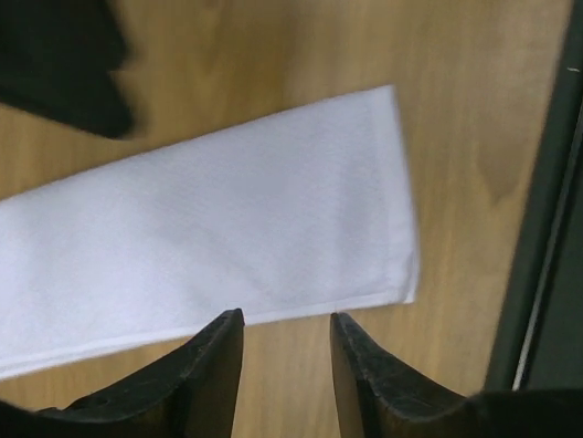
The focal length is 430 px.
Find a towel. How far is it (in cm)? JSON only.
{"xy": [278, 216], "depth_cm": 25.8}
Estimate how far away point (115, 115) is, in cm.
13.2
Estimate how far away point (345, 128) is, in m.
0.239
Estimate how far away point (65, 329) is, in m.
0.309
